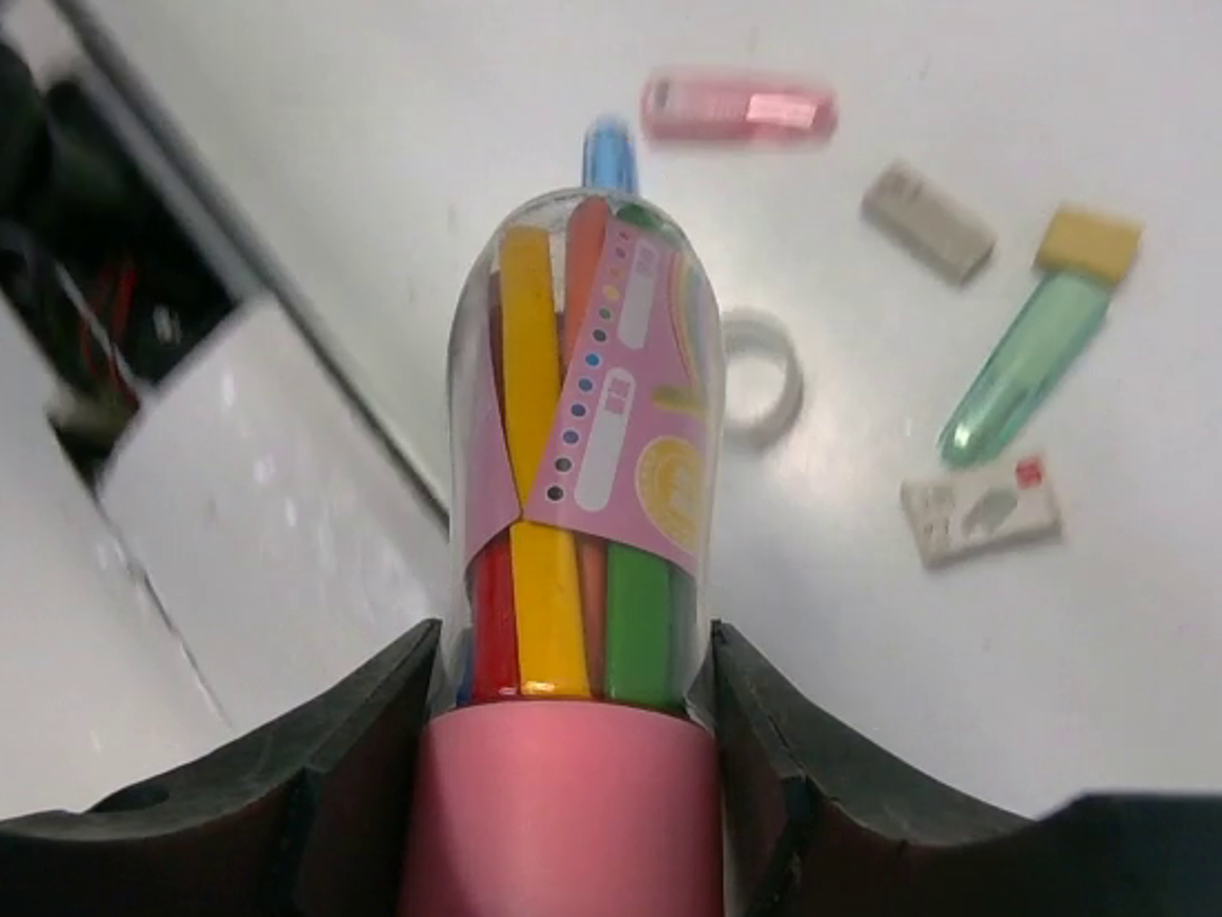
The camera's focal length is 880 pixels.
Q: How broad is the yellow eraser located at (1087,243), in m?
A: around 0.032 m
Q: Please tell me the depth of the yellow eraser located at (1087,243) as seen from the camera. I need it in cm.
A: around 33.5 cm
